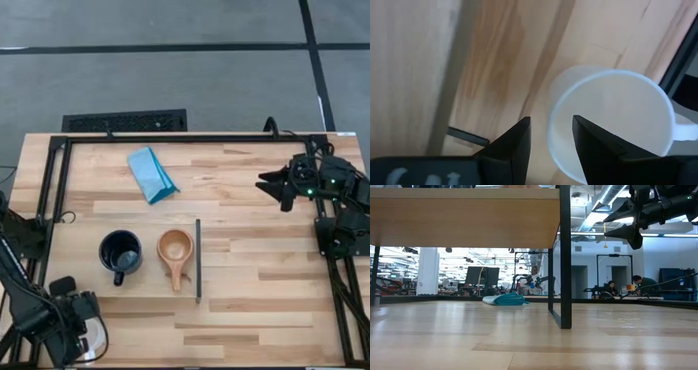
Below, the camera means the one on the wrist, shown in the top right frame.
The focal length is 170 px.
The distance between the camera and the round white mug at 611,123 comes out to 0.196 meters.
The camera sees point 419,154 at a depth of 0.216 meters.
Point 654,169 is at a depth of 0.042 meters.
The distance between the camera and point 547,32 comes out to 0.189 meters.
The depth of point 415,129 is 0.210 meters.
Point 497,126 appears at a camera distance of 0.211 meters.
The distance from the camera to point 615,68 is 0.197 meters.
